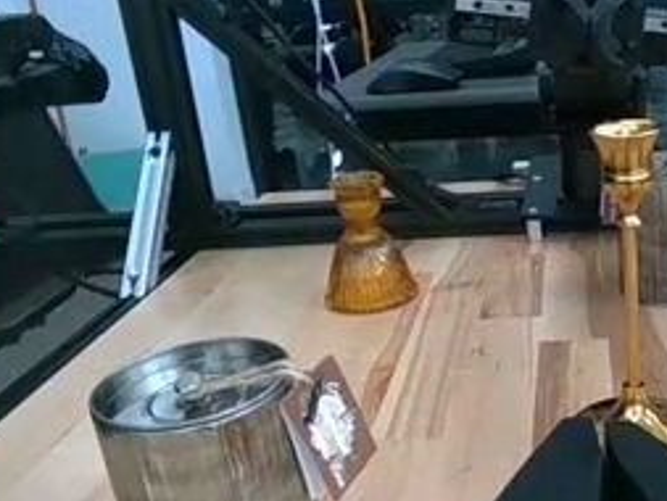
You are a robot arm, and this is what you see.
Question: Is it the case that point x=652, y=497 is closer to the camera than point x=602, y=135? Return a boolean.
Answer: True

Question: Which sits closer to the camera, point x=557, y=315 or point x=452, y=439, in this frame?
Answer: Point x=452, y=439.

Question: Could you estimate how far point x=233, y=235 is from the camera? Round it.
Answer: 0.84 m.

